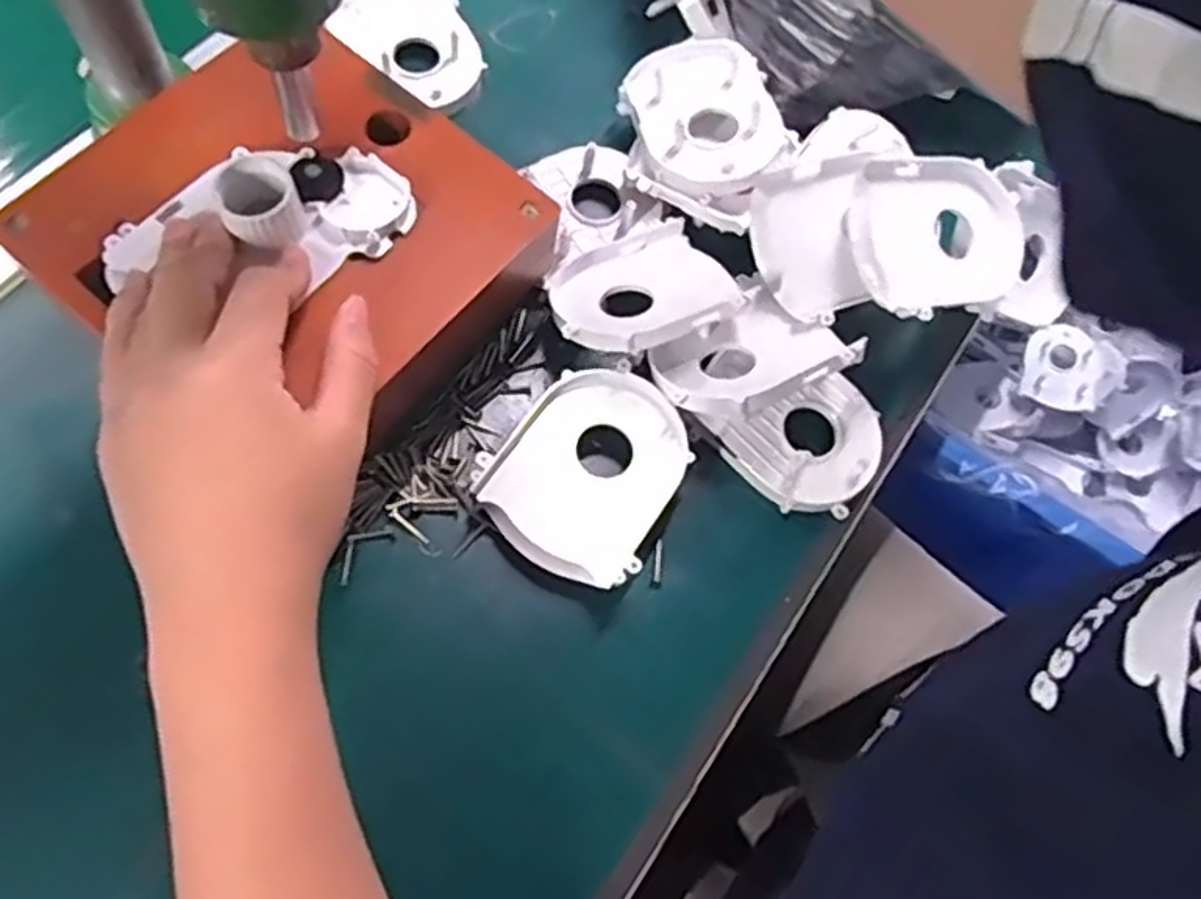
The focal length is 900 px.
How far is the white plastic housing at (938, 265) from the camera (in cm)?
39.9
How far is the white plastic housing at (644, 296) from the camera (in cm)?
39.4
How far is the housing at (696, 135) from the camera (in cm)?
43.6
